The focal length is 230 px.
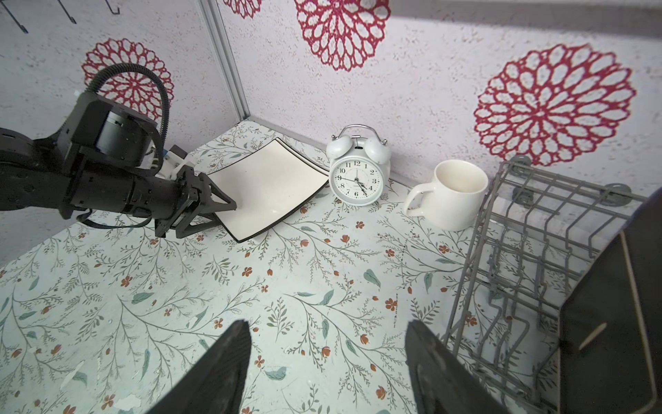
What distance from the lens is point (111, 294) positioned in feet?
1.243

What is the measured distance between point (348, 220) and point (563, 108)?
35.5cm

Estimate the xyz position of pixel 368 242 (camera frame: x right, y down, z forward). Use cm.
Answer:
(7.2, 6.5, 41.5)

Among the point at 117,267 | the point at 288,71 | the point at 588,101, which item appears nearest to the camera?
the point at 588,101

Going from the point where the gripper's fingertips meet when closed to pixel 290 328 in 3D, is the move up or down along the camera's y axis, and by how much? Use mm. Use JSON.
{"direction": "down", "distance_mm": 116}

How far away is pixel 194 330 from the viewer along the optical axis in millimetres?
335

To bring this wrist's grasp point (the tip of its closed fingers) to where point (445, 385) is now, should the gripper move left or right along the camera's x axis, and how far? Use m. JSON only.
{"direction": "right", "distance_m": 0.032}

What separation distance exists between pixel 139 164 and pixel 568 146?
602 millimetres

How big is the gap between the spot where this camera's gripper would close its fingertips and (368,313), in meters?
0.266

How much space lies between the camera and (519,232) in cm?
40.6

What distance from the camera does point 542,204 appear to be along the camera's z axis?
1.304 feet

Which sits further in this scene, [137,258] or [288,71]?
[288,71]

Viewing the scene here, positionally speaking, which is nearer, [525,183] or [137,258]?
[525,183]

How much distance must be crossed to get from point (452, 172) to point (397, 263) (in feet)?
0.583

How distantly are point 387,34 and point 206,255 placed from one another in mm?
484

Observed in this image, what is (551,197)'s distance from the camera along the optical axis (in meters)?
0.380

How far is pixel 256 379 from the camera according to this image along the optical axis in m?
0.293

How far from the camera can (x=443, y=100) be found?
16.31 inches

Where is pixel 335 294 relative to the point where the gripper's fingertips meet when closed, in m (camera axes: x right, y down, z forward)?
(0.011, 0.080, 0.262)

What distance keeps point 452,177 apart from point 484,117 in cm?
10.6

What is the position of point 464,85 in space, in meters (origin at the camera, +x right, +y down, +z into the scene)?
(0.224, -0.180, 0.381)

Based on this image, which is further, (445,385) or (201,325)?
(201,325)

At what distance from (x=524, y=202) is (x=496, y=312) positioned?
201 millimetres

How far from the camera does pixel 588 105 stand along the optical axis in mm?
311

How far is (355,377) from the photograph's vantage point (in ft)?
0.947

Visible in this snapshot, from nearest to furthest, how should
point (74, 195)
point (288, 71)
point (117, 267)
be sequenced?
point (74, 195) < point (117, 267) < point (288, 71)

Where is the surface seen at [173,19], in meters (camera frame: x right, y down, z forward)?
(-0.372, -0.412, 0.557)
